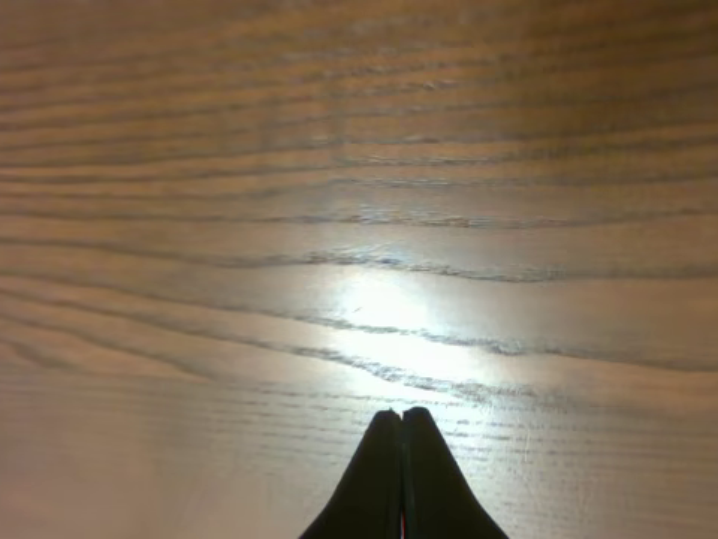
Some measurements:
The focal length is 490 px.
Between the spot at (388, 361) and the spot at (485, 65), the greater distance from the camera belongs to the spot at (388, 361).
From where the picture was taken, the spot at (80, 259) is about 7.9 inches away.
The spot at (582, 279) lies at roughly 5.3 inches from the camera.
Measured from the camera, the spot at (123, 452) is 9.7 inches away.
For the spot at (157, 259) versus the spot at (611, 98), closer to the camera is the spot at (611, 98).
